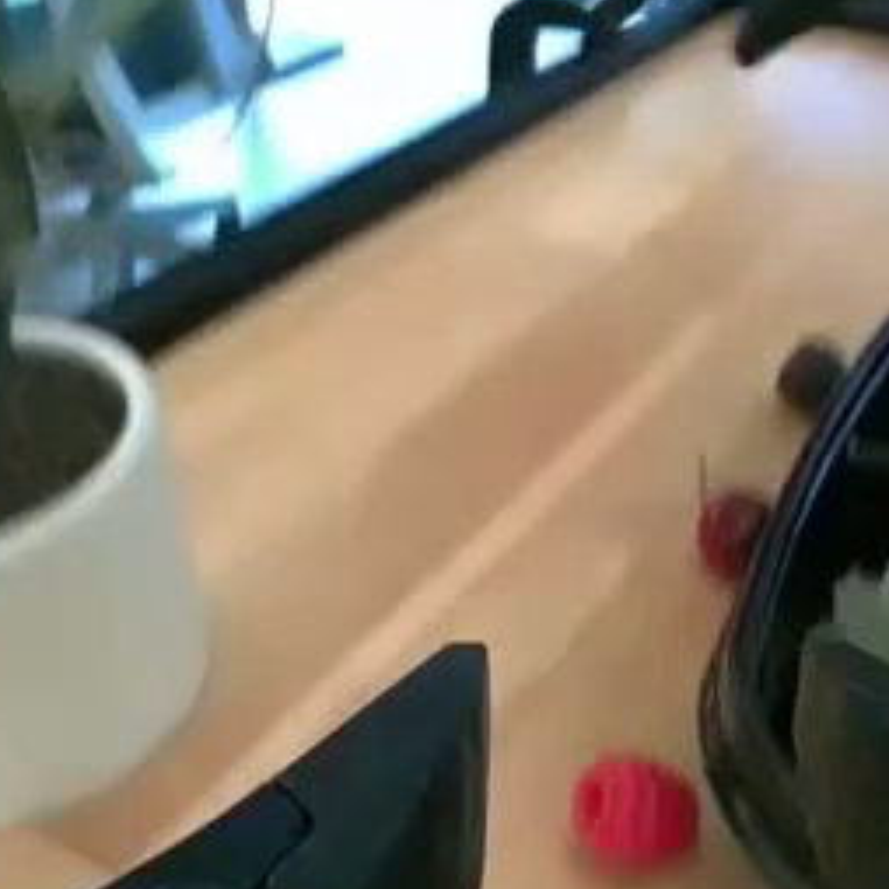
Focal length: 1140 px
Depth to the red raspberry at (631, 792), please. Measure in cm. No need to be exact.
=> 24 cm
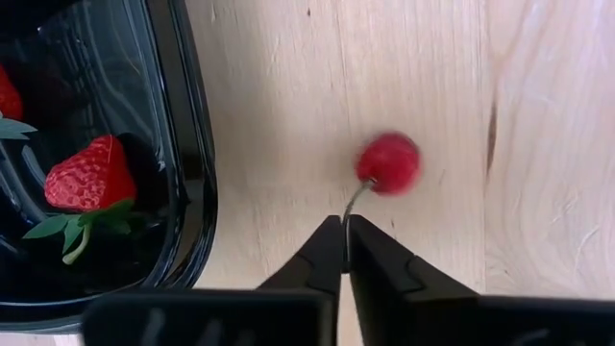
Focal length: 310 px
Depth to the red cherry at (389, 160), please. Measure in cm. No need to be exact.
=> 11 cm
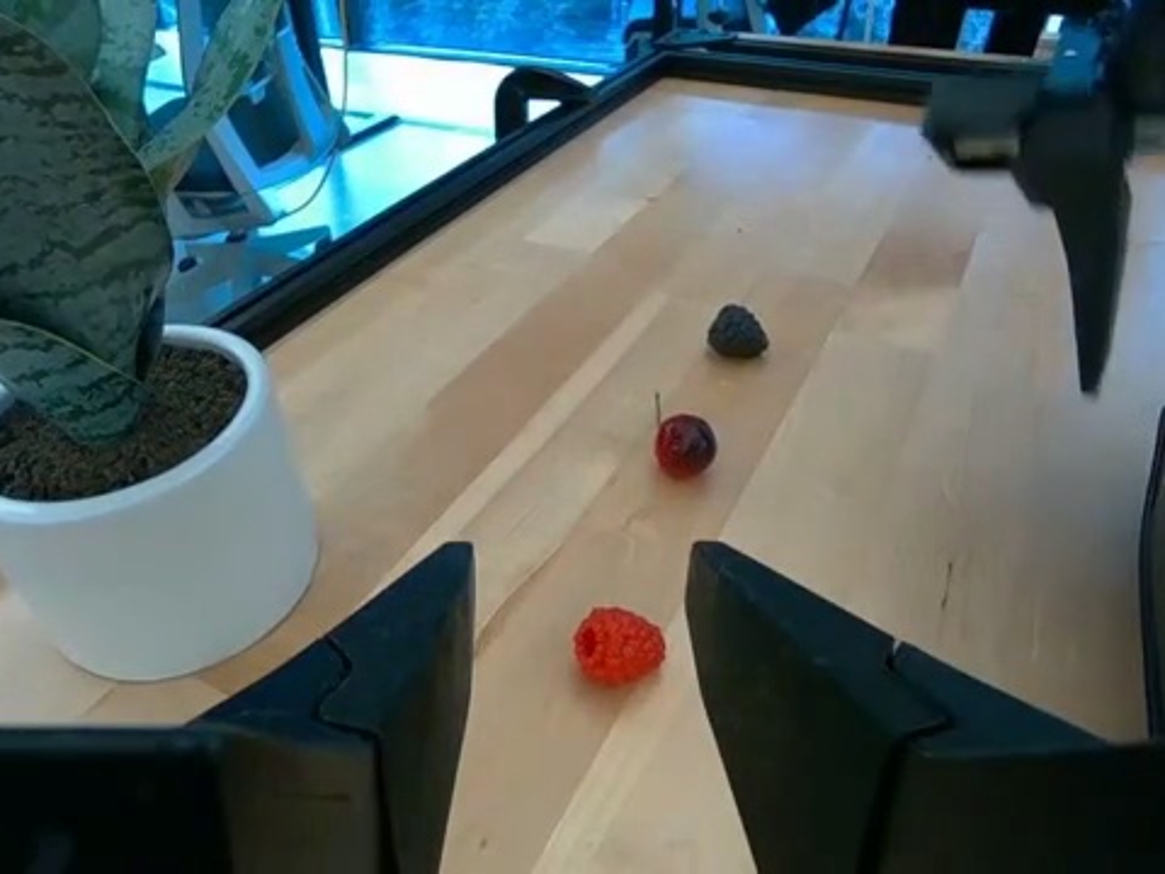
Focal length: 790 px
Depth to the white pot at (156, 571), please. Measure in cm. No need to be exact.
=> 22 cm
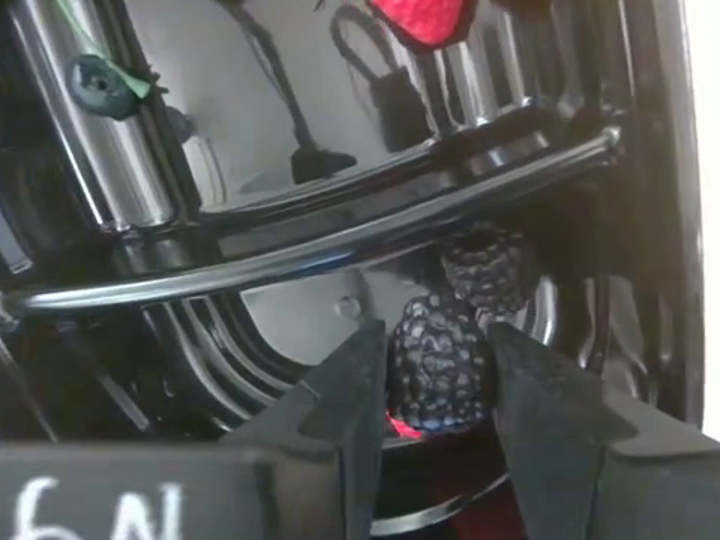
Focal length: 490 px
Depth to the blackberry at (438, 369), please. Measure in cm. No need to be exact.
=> 10 cm
